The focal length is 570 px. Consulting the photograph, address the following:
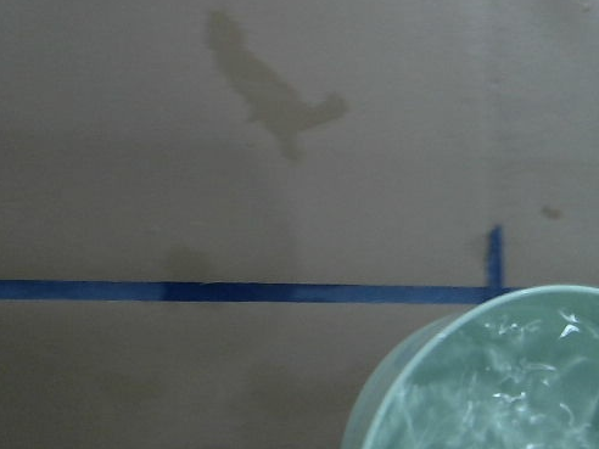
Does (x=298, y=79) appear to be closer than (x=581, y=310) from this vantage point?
No

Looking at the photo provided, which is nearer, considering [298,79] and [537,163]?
[298,79]

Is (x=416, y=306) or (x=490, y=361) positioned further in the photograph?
(x=416, y=306)

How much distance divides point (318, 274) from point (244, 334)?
0.167 ft

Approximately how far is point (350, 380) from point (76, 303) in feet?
0.491

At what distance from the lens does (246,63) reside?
31.0 centimetres

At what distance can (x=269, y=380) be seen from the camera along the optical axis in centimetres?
30.6

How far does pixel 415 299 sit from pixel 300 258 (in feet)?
0.228

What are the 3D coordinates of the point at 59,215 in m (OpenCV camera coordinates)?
(-0.124, -0.004, 0.294)

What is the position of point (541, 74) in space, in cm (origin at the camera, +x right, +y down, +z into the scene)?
(14.6, -9.1, 33.8)

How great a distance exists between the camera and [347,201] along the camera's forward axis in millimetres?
316

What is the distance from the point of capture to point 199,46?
0.307 m

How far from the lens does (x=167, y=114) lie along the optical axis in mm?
303

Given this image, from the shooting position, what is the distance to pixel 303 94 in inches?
12.37

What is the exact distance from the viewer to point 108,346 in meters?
0.295

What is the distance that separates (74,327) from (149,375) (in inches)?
1.77

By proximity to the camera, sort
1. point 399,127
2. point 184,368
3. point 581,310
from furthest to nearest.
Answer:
point 399,127 → point 184,368 → point 581,310

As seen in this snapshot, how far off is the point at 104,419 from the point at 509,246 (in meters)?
0.240

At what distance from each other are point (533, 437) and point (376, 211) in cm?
14.5

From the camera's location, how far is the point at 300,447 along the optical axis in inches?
12.02

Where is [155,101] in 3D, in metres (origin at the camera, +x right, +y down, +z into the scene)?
(-0.077, -0.066, 0.303)

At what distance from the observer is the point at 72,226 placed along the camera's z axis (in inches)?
11.59

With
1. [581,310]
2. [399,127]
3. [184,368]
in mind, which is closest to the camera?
[581,310]
